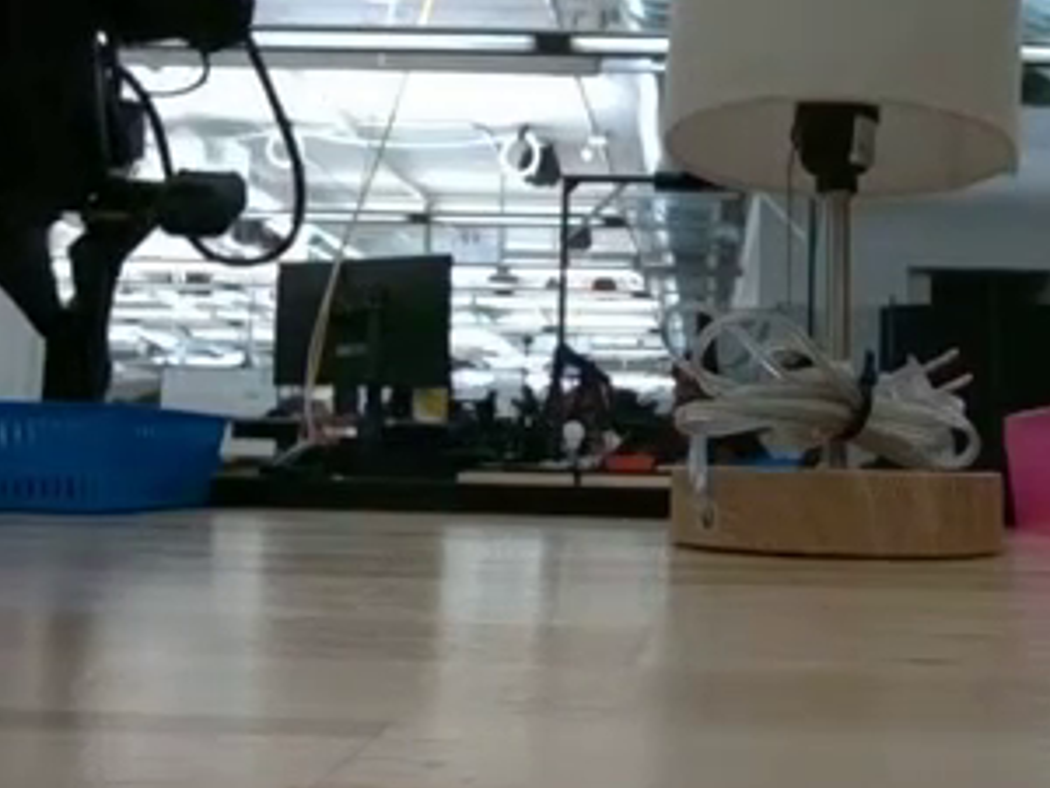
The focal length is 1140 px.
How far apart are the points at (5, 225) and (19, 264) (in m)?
0.020
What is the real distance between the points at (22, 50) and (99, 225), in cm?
9.2
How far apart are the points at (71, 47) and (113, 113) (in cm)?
5.4
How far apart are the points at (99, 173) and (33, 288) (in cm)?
7.4
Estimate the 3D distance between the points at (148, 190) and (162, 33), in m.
0.086
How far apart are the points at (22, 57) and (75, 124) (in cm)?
3.8
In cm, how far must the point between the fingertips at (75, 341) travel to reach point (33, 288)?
4.0
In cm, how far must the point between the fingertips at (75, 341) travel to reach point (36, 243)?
5.7
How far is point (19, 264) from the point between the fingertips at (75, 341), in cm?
5.7
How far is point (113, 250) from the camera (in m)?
0.572
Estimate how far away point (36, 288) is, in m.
0.597
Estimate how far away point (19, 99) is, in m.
0.537
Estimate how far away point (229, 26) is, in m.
0.615
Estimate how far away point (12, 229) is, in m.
0.581
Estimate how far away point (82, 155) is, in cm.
56.4
